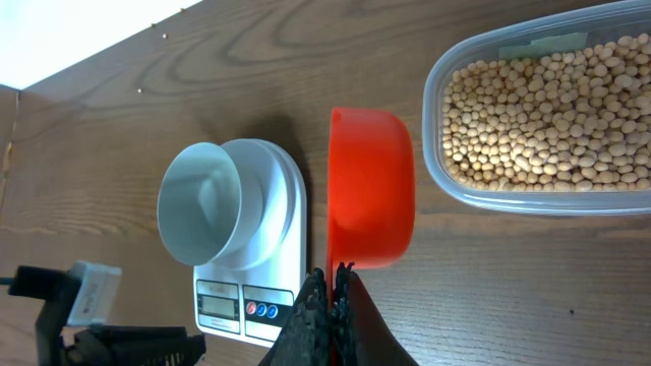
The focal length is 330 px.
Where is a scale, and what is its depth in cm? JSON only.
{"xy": [249, 283], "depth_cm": 35.2}
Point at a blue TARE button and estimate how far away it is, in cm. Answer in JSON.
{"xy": [260, 313], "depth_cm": 34.4}
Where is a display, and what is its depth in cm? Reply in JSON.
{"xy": [220, 306], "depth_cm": 37.2}
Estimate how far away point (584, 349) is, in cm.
22.7
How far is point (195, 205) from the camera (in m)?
0.37
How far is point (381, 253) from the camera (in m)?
0.10
